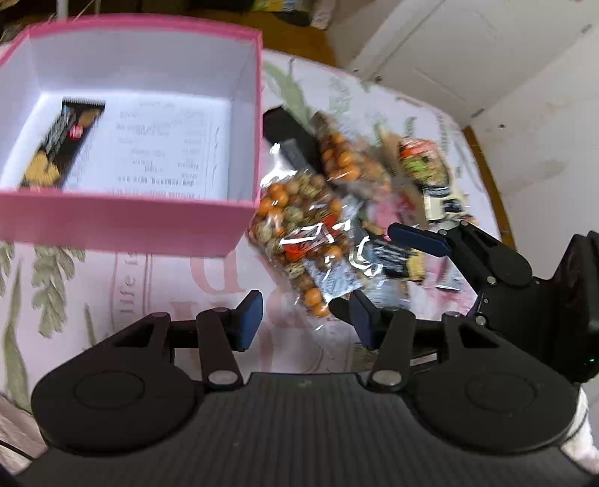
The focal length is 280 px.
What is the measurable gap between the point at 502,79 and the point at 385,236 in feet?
5.386

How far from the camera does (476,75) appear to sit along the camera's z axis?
1.175 meters

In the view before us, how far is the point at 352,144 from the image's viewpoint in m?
0.316

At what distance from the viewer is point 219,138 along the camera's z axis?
0.295m

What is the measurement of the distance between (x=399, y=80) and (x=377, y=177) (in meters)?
1.284

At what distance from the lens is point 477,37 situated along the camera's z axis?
93.1cm

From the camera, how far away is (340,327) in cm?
27.0

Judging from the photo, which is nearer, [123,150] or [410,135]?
[123,150]

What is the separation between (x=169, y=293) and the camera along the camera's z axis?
217 millimetres

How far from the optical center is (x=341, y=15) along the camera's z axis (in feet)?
4.010

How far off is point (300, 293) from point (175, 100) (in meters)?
0.262

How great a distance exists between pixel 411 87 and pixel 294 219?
1.444 metres

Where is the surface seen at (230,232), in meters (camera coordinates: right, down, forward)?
(-0.051, 0.000, 0.193)

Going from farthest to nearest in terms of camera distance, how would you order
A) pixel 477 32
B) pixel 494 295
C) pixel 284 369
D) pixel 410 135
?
pixel 477 32, pixel 410 135, pixel 284 369, pixel 494 295

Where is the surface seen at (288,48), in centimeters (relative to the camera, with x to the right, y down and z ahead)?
(-7.1, -90.2, 117.0)

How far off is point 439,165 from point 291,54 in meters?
1.110

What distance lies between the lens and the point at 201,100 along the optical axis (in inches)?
11.65

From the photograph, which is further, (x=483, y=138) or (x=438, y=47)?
(x=483, y=138)

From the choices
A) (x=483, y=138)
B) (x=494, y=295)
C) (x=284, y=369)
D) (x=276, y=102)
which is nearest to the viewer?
(x=494, y=295)

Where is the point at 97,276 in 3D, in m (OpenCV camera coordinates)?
(-0.177, 0.039, 0.193)

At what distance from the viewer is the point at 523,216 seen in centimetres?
126.6

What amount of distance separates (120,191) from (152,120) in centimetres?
9.4

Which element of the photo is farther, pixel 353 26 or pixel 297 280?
pixel 353 26
